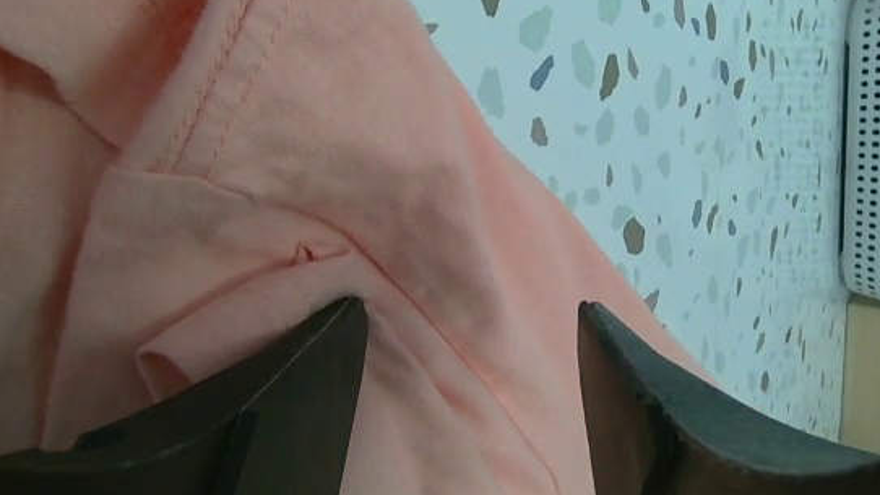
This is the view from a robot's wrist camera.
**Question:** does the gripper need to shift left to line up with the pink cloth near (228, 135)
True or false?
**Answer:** true

